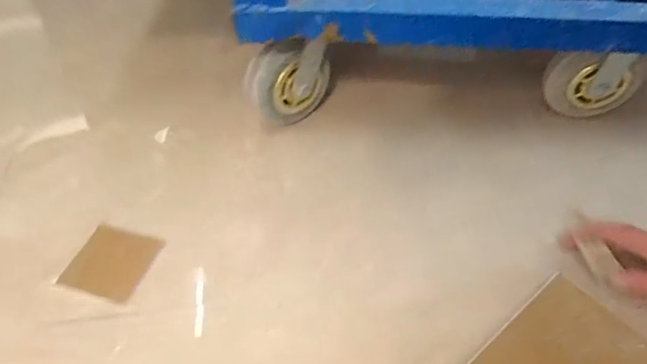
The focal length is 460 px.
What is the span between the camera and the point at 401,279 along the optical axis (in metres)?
0.565

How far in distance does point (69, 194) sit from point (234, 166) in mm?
230

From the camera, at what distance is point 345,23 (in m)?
0.545

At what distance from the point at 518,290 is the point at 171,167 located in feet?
1.622

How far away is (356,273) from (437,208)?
0.184 m

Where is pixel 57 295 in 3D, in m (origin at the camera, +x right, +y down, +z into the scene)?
(-0.303, 0.129, 0.519)

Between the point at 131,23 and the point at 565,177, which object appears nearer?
the point at 565,177

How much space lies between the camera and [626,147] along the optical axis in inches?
28.55

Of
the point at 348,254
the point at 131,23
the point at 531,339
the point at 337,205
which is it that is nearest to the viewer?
the point at 531,339

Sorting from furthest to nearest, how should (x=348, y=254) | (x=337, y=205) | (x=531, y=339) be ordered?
(x=337, y=205) > (x=348, y=254) > (x=531, y=339)

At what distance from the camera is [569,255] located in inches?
22.00

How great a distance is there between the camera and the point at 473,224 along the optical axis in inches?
25.96

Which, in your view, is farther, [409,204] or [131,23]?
[131,23]

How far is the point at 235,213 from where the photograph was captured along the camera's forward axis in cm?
60.6

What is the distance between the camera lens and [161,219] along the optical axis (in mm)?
600

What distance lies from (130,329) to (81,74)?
0.997 m

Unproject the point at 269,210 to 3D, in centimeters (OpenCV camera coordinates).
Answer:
(-7.3, 3.8, 62.1)

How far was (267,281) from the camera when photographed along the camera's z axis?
538mm

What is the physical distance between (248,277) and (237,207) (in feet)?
0.365

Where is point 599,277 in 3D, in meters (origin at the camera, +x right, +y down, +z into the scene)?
(0.323, 0.111, 0.532)

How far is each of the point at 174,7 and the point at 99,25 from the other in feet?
0.699

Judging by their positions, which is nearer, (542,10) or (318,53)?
(542,10)

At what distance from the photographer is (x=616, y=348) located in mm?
473
